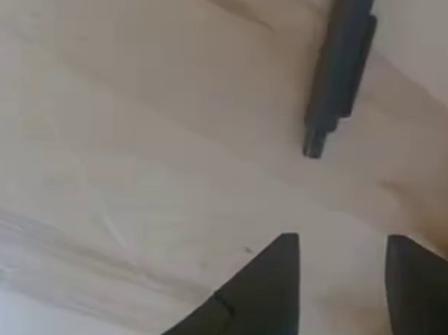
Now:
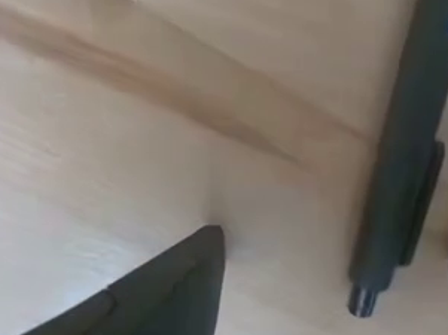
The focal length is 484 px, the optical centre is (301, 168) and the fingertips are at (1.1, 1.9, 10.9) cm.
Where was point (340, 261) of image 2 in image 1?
[295, 113]
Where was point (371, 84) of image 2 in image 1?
out of view
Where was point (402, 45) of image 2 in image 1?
out of view
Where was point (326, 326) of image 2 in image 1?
[281, 172]
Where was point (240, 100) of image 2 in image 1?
out of view
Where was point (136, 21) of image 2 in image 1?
out of view
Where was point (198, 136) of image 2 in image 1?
[193, 1]
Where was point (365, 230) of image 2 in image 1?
[316, 86]
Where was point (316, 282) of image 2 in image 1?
[275, 133]
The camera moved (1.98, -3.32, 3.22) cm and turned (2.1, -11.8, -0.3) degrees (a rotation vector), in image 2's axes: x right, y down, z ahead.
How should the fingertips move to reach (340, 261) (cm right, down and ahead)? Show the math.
Same point in image 1: (295, 113)
Lens distortion: small
With the camera's turn undone = (295, 113) rotated by (-2.1, 11.8, 0.3) degrees = (396, 130)
Shift in y = 130 - 261 = -131 px
Pixels from centre = 130 - 168 = -38 px
Depth = (focal length * move down - pixels from centre * move ahead) / shift = (484 * (-3.32) - (-38) * 3.22) / (-131) = (-1606.88 - (-122.36)) / (-131) = -1484.52 / (-131) = 11.3 cm
Right of the camera = (x - centre x) * depth / focal length = (340 - 301) * 11.3 / 484 = 0.9 cm
Down from the camera = (y - centre y) * depth / focal length = (261 - 168) * 11.3 / 484 = 2.2 cm
Offset = (right, down, depth) - fingertips = (0.9, 2.2, 11.3) - (1.1, 1.9, 10.9) = (-0.2, 0.3, 0.4) cm
Between the fingers? yes
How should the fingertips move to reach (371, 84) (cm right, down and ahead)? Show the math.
Same point in image 1: out of view, so can't triangulate
Estimated depth ≈ 9.7 cm
Right of the camera = (x - centre x) * depth / focal length = (371 - 301) * 9.7 / 484 = 1.4 cm
Down from the camera = (y - centre y) * depth / focal length = (84 - 168) * 9.7 / 484 = -1.7 cm
Offset = (right, down, depth) - fingertips = (1.4, -1.7, 9.7) - (1.1, 1.9, 10.9) = (0.3, -3.6, -1.2) cm
Between the fingers? no
